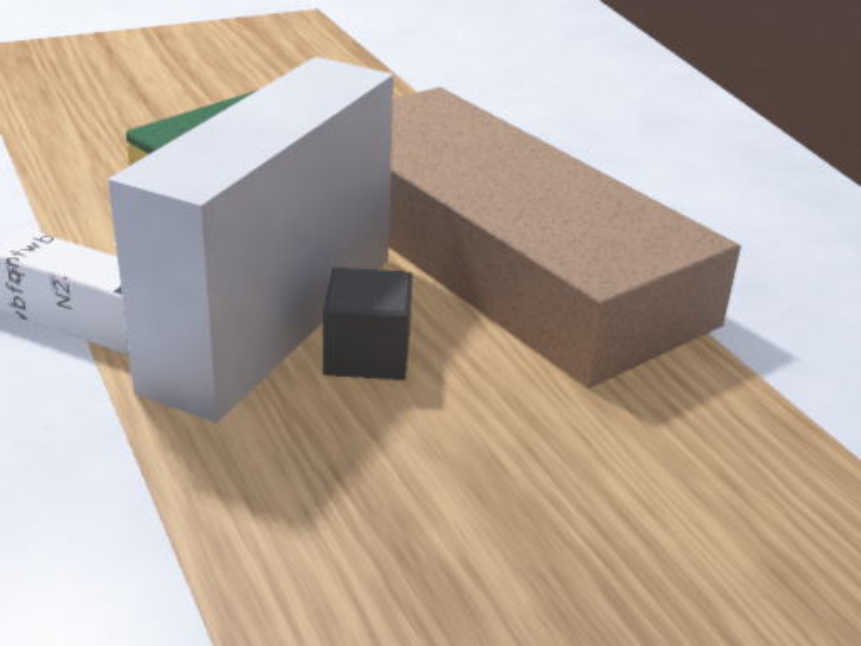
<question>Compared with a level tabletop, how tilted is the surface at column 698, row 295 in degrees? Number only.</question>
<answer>90</answer>
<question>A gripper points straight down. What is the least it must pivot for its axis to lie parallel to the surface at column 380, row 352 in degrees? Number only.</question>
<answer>0</answer>
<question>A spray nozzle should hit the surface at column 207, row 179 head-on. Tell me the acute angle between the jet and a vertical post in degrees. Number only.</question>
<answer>0</answer>
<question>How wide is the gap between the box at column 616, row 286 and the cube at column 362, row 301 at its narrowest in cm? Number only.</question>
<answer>3.5</answer>
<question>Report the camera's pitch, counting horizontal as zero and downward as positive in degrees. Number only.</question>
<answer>33</answer>
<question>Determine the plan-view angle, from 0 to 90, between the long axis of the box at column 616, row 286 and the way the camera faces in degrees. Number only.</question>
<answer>39</answer>
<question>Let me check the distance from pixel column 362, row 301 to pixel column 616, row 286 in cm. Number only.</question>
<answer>9.5</answer>
